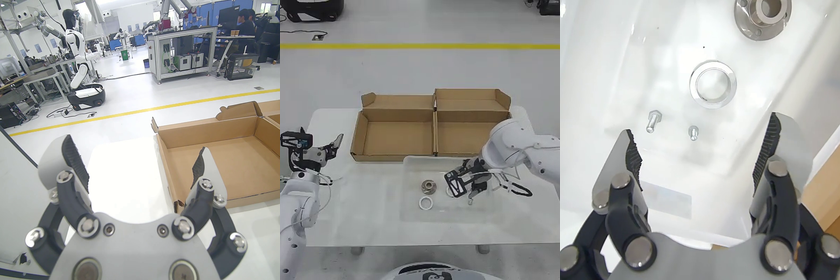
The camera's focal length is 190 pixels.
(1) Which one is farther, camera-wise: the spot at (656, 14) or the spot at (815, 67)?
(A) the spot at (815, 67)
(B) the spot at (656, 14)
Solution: (A) the spot at (815, 67)
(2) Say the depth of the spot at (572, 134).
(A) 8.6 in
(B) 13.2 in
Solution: (A) 8.6 in
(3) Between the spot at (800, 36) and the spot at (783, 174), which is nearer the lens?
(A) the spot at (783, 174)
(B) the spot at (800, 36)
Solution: (A) the spot at (783, 174)
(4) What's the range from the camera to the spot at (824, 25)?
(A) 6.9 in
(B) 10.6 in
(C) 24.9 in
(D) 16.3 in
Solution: (A) 6.9 in
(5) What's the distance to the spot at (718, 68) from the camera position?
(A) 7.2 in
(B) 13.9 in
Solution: (A) 7.2 in
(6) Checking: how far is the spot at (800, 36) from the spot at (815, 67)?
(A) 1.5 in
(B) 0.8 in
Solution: (A) 1.5 in
